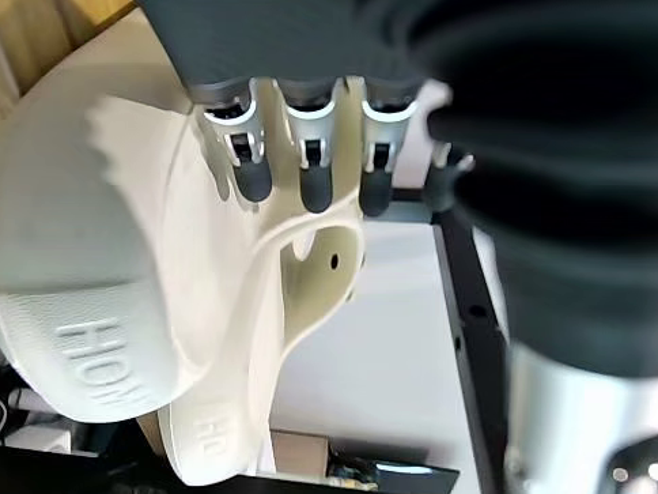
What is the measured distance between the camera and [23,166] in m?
0.111

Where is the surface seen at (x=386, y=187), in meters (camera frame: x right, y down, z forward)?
(0.019, -0.019, 0.139)

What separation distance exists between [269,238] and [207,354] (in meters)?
0.055

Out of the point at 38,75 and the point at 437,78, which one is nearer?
the point at 437,78

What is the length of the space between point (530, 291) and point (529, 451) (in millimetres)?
48

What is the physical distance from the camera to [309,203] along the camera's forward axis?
15.7 cm

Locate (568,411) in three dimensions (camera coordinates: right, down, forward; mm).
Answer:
(39, 27, 64)

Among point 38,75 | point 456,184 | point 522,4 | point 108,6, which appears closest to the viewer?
point 522,4

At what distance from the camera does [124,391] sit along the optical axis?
0.397 feet

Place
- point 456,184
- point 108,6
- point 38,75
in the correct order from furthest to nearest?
point 108,6, point 38,75, point 456,184

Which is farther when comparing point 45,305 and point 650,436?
point 45,305

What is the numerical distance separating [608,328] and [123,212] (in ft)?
0.346

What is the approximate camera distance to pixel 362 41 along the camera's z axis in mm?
65

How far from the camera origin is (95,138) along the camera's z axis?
0.114 m

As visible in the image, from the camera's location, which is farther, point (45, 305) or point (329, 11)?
point (45, 305)

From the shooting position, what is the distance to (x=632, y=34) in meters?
0.037

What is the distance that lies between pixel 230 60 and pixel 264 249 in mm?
105

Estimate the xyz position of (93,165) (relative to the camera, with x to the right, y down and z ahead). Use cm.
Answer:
(-5.7, -2.0, 11.2)

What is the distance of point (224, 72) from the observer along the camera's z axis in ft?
0.251

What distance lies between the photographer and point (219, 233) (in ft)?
0.460

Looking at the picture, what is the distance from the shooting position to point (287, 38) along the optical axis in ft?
0.225

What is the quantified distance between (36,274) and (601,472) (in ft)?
0.416

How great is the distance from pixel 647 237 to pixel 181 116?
110mm
